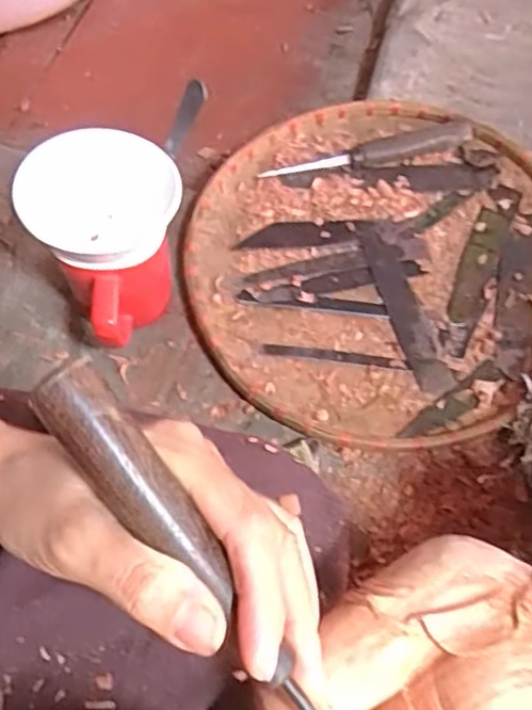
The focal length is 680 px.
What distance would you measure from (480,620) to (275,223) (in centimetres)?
36.4

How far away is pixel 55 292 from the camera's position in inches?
20.21

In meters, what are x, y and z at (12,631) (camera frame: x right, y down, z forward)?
(-0.103, 0.112, 0.267)

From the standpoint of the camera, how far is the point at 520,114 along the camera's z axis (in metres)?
0.611

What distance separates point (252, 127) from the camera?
2.129 feet

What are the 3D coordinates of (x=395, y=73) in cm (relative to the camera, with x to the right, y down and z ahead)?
(11.3, -25.4, 62.6)

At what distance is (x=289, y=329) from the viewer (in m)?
0.500

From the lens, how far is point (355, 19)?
0.738 m

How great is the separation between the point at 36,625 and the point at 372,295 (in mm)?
337

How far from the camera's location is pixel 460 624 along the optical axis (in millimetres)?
243

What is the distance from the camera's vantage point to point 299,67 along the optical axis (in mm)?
691

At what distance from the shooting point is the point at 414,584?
0.827 feet

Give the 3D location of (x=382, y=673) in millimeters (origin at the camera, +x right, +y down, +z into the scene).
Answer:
(40, 114, 244)

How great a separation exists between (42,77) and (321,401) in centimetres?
47.4

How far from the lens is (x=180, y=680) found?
0.274 metres

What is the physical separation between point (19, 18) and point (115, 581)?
710mm

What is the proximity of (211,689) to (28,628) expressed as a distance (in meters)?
0.078
